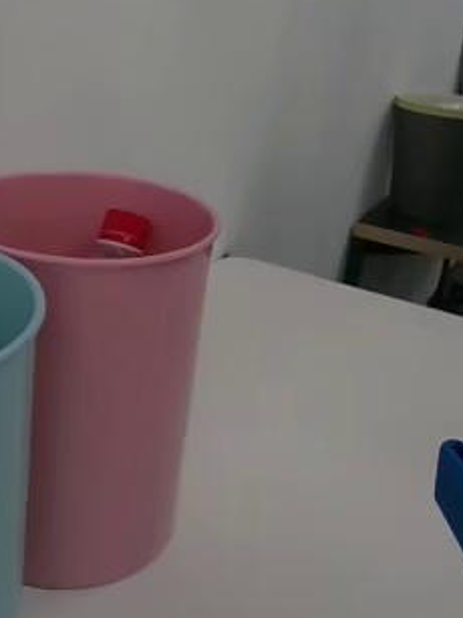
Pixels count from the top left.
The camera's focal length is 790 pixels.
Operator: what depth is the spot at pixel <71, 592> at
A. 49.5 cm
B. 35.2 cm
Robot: A
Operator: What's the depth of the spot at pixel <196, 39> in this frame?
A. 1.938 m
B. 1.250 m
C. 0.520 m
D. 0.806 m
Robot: D
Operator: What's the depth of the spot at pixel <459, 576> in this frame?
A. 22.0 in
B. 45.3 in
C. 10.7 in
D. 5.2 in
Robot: A
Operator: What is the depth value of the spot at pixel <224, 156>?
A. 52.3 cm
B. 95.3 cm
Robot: B
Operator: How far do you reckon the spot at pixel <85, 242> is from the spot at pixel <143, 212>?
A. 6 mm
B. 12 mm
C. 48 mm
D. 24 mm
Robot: C
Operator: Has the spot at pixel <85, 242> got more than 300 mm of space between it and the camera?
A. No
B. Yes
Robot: B
